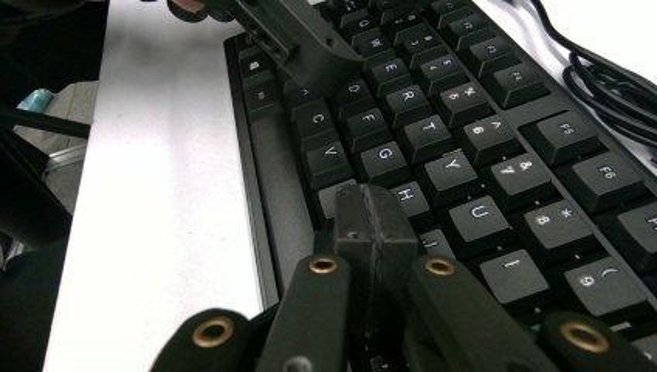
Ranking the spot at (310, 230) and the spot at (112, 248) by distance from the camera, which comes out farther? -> Farther: the spot at (112, 248)
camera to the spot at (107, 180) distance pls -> 17.3 centimetres.
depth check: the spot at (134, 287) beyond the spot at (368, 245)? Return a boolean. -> True
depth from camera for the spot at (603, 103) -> 13.2 centimetres, roughly.
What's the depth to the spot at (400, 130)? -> Roughly 13.1 centimetres from the viewpoint.
